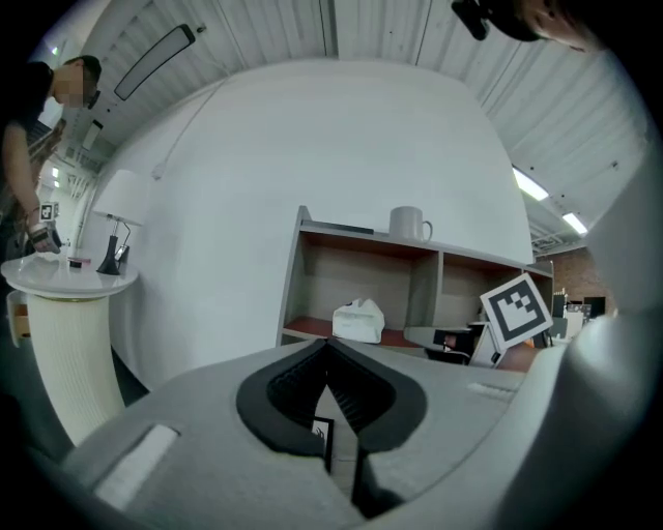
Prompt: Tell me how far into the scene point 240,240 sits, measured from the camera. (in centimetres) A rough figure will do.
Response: 47 cm

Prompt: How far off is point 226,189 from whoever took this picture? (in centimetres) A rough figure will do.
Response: 51 cm

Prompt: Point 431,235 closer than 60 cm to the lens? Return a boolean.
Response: true

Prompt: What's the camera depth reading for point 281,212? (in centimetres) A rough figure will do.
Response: 48 cm

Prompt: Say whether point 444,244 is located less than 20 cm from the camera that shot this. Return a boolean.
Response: false

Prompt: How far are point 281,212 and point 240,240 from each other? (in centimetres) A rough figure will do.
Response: 16 cm

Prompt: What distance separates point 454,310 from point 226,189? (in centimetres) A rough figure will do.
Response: 90 cm

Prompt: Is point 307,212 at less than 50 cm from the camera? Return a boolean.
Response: true

